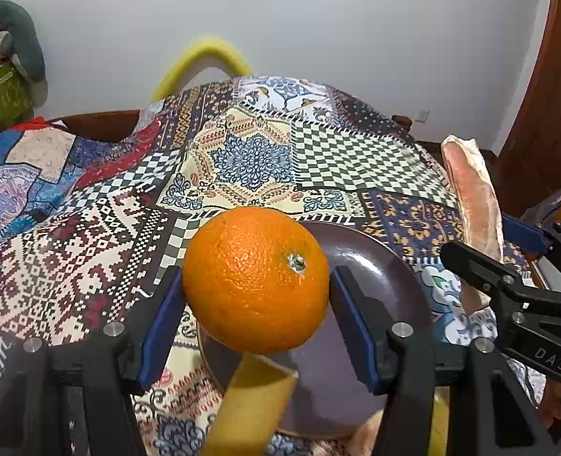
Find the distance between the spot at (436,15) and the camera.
107.7 centimetres
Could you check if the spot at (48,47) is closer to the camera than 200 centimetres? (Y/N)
Y
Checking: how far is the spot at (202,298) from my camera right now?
9.9 centimetres
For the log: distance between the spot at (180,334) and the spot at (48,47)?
152.8 centimetres
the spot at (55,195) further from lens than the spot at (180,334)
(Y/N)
Y
